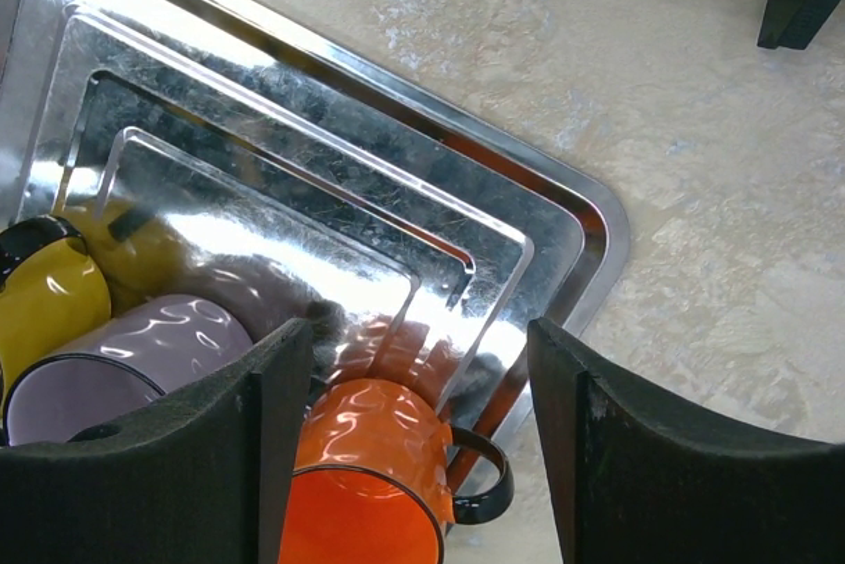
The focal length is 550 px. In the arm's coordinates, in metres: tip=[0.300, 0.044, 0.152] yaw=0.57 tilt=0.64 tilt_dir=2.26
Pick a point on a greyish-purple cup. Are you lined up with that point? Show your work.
Greyish-purple cup: pixel (174, 339)
Going straight down, the gripper lands at: (445, 229)
Error right in the picture ≈ -0.125 m
Error up in the picture ≈ -0.043 m
Picture right, in the arm's axes = (cos(yaw), sin(yaw)) = (cos(0.57), sin(0.57)) = (0.842, 0.540)
Picture up, in the arm's axes = (-sin(yaw), cos(yaw)) = (-0.540, 0.842)
Move = error right * picture right + error up * picture up = -0.125 * (0.842, 0.540) + (-0.043) * (-0.540, 0.842) = (-0.082, -0.104) m
Goal = tip + move = (0.300, 0.044) + (-0.082, -0.104) = (0.218, -0.060) m
Distance to move = sqrt((-0.082)^2 + (-0.104)^2) = 0.132 m
Lined up (within 0.02 m)? 0.132 >= 0.02, so no
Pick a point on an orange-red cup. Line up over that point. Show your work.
Orange-red cup: pixel (372, 509)
Going straight down, the gripper lands at: (445, 229)
Error right in the picture ≈ -0.040 m
Error up in the picture ≈ -0.159 m
Picture right, in the arm's axes = (cos(yaw), sin(yaw)) = (cos(0.57), sin(0.57)) = (0.842, 0.540)
Picture up, in the arm's axes = (-sin(yaw), cos(yaw)) = (-0.540, 0.842)
Move = error right * picture right + error up * picture up = -0.040 * (0.842, 0.540) + (-0.159) * (-0.540, 0.842) = (0.052, -0.155) m
Goal = tip + move = (0.300, 0.044) + (0.052, -0.155) = (0.352, -0.111) m
Distance to move = sqrt(0.052^2 + (-0.155)^2) = 0.163 m
Lined up before moving (within 0.02 m)? 0.163 >= 0.02, so no
